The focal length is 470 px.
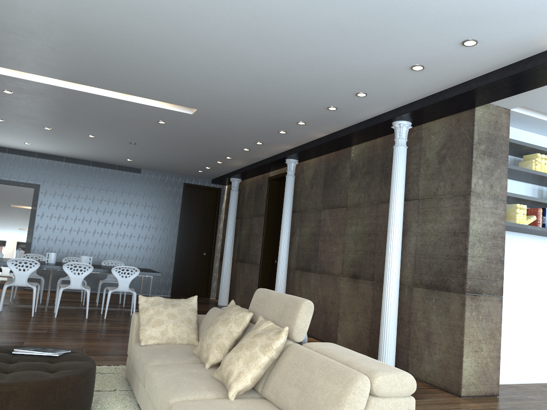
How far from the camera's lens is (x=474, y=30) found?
353 centimetres

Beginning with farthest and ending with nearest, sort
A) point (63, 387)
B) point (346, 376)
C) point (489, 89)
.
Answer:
point (489, 89)
point (63, 387)
point (346, 376)

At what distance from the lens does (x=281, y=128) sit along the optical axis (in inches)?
265

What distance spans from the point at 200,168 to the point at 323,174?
3899 millimetres

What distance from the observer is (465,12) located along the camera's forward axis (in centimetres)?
330

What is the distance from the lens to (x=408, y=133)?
584 cm

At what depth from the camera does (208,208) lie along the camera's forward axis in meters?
12.1

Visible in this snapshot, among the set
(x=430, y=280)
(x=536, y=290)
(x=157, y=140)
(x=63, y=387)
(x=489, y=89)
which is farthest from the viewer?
(x=157, y=140)

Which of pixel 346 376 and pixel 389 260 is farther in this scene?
pixel 389 260

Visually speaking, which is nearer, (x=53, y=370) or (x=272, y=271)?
(x=53, y=370)

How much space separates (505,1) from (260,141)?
15.7 feet

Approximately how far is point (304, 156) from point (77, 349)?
4526 millimetres

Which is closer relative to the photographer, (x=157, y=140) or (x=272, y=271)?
(x=157, y=140)

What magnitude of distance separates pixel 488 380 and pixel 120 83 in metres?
5.07

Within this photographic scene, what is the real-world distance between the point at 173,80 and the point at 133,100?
1168 millimetres

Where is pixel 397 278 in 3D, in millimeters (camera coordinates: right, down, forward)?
(1403, 836, 5350)

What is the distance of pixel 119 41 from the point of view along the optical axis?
431 centimetres

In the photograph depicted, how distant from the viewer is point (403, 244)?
18.5 ft

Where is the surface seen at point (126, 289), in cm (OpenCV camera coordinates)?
(-230, 133, 744)

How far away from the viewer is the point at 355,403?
6.94 feet

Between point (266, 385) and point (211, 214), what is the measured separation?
9.60 meters

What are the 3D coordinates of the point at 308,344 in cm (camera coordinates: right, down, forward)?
(21, 83, 282)

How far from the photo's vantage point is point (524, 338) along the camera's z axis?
5.54 metres
